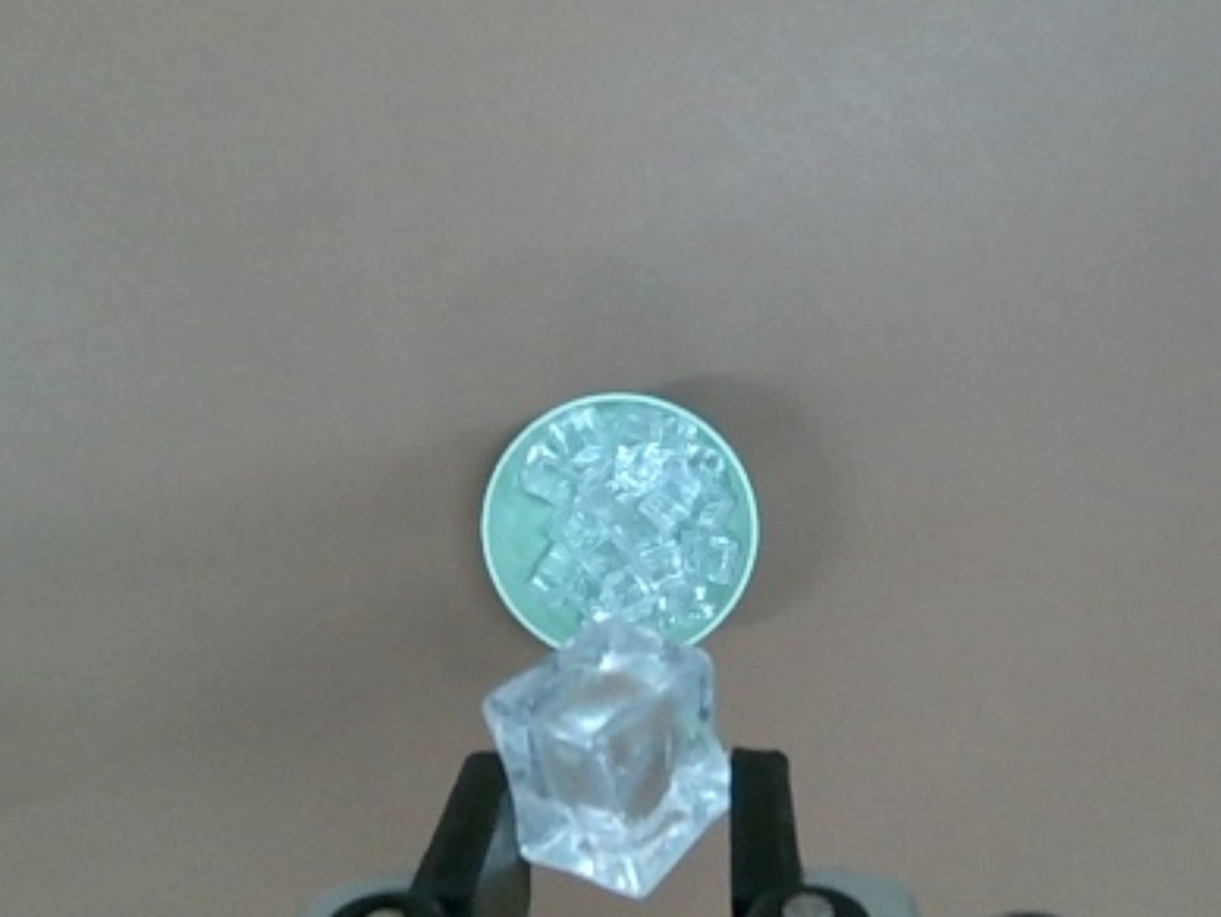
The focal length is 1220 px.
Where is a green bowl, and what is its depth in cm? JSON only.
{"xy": [516, 554], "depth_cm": 60.2}
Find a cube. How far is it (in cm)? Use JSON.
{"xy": [610, 758], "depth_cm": 15.6}
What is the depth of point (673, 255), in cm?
62.4
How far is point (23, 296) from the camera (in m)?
0.629
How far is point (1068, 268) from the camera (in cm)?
62.3
